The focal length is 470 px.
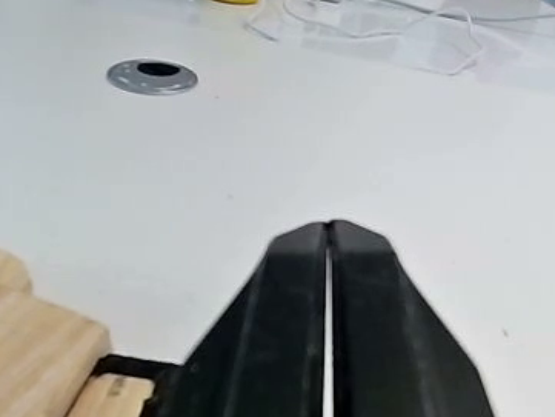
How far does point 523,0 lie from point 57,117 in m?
0.89

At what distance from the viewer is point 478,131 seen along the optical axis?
0.33 m

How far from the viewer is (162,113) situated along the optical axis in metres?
0.29

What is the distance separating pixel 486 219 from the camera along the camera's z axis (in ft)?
0.77

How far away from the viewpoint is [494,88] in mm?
413

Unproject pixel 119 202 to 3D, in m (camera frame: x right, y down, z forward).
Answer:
(-0.070, -0.003, 0.215)

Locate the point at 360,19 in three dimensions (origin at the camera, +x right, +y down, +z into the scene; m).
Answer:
(0.102, -0.231, 0.568)

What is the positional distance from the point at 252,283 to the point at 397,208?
172mm

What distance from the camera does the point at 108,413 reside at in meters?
0.12

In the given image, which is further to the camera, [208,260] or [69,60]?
[69,60]

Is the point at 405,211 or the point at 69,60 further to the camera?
the point at 69,60

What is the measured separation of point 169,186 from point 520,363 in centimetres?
16.8

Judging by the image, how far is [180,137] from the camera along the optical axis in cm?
27.1

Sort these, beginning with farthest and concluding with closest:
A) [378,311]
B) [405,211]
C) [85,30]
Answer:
[85,30] → [405,211] → [378,311]

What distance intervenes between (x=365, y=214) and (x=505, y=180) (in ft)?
0.35

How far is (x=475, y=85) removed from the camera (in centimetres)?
41.5

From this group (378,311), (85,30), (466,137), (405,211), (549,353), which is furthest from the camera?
(85,30)

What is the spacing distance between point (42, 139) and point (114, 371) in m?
0.16

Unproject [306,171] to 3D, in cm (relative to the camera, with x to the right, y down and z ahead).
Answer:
(1.6, -2.0, 25.5)

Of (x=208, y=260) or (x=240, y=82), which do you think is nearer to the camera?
(x=208, y=260)

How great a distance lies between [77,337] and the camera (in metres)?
0.13

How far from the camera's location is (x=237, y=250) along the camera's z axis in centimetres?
19.6

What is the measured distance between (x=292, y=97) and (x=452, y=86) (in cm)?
15.9
